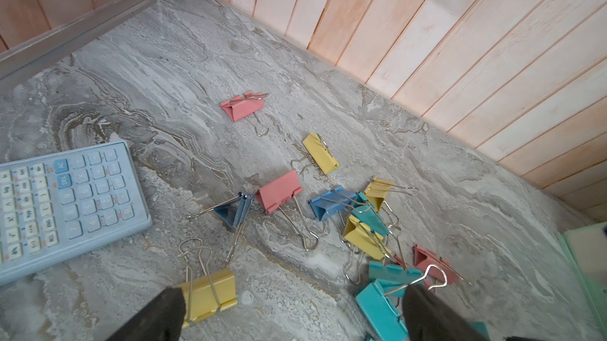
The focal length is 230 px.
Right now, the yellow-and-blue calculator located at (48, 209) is 184 mm from the gripper tips.
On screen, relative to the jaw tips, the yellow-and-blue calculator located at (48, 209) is higher.
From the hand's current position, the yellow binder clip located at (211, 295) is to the left.
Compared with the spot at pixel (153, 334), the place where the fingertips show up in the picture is higher.
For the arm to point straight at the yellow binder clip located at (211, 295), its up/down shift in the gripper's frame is 74 mm down.
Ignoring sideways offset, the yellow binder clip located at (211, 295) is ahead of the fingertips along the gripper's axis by 52 mm.
